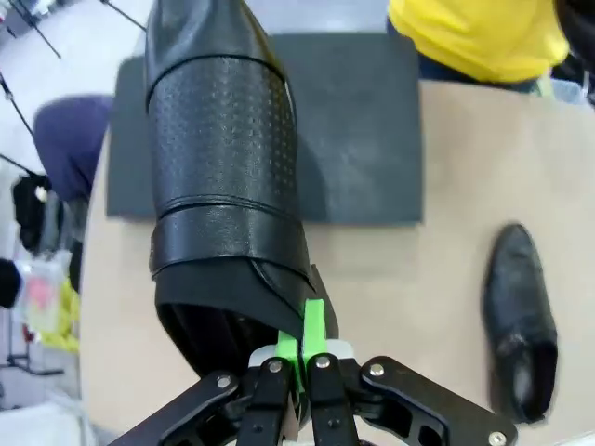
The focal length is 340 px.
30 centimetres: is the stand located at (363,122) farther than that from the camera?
Yes
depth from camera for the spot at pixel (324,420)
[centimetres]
8.1 centimetres
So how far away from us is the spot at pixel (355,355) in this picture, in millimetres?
428 millimetres
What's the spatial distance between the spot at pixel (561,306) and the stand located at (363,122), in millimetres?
407 millimetres
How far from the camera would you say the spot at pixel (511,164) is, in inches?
17.9 inches
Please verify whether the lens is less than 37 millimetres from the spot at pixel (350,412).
No
